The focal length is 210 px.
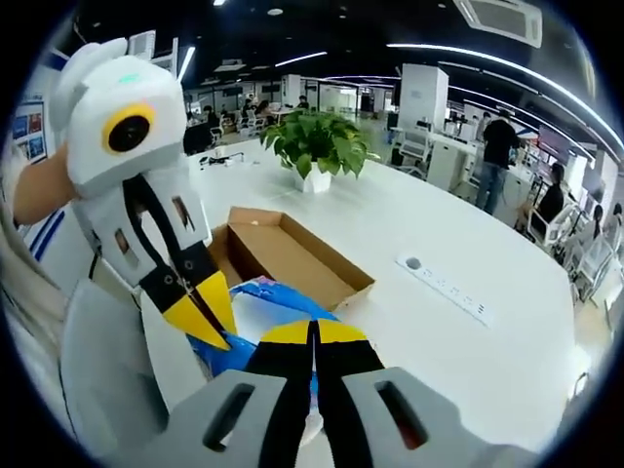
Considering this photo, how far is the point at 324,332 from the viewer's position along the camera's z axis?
92mm

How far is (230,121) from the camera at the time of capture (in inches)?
196.73

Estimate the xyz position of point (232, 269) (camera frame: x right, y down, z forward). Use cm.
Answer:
(-18.1, 8.9, 43.4)

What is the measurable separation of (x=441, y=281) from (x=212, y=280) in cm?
47.5

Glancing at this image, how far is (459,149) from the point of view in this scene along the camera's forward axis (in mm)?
2173

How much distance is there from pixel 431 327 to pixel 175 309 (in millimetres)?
402

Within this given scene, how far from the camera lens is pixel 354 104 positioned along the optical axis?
5505mm

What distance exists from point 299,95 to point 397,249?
7.075 metres

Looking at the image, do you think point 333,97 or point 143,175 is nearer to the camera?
point 143,175

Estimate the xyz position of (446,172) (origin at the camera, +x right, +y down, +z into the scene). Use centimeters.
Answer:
(192.1, -83.8, 242.5)

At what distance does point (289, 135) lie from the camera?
55.5cm

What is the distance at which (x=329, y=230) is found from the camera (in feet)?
1.853

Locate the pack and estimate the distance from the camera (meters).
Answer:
(259, 317), 0.137 meters

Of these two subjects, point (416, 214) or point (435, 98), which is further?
point (435, 98)

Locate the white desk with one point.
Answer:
(468, 362)

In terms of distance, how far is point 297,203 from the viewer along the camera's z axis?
692 millimetres

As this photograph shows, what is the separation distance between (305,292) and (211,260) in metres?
0.220

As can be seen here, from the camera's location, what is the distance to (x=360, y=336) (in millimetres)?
84

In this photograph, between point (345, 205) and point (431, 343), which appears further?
point (345, 205)
